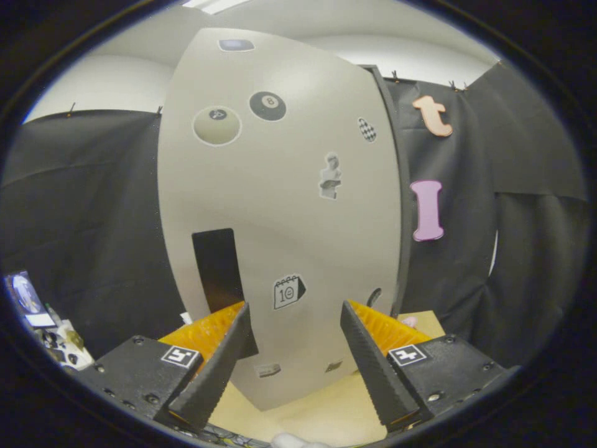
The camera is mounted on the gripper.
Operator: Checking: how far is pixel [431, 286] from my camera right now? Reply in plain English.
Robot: Pixel [431, 286] appears at a camera distance of 84.5 cm.
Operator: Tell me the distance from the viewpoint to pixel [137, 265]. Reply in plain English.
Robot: From the viewpoint of this photo, pixel [137, 265] is 82.4 cm away.
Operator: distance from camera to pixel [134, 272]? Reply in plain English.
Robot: Pixel [134, 272] sits 81.0 cm from the camera.
